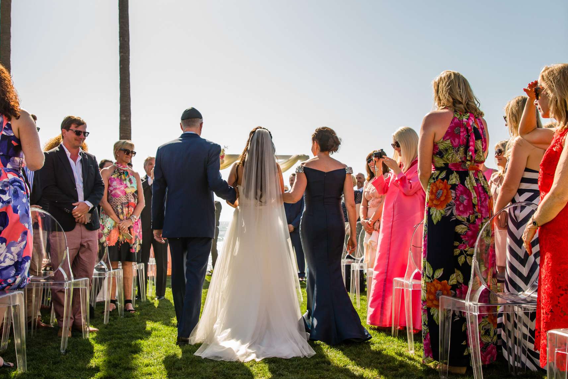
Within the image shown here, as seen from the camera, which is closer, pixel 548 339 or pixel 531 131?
pixel 548 339

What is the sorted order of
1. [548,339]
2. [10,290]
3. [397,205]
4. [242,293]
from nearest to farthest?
[548,339]
[10,290]
[242,293]
[397,205]

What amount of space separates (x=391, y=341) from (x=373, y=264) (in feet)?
7.67

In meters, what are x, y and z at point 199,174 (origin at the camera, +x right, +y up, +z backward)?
(-0.91, 0.16, -5.40)

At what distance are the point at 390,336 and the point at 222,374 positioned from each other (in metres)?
2.26

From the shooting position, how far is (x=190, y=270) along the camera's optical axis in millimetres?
5281

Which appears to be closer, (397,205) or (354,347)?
(354,347)

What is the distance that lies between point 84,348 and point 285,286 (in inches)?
81.3

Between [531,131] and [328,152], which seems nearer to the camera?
[531,131]

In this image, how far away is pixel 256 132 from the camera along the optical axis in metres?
5.37

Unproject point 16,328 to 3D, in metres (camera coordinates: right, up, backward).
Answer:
(-2.09, -1.08, -3.89)

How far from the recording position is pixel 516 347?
4221mm

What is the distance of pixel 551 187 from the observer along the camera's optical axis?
2.89m

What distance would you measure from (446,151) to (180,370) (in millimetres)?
2803

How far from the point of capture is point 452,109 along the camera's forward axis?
417 centimetres

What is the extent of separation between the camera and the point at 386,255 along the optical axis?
5.94 metres

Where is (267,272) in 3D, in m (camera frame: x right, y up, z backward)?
(-0.16, -0.82, -5.07)

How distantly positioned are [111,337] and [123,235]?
6.45 ft

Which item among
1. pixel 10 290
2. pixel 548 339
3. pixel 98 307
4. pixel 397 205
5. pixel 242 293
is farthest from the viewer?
pixel 98 307

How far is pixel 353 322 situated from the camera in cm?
528

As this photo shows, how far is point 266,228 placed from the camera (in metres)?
5.21

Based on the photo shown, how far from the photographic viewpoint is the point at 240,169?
17.8 feet

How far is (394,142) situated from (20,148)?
4.13 m
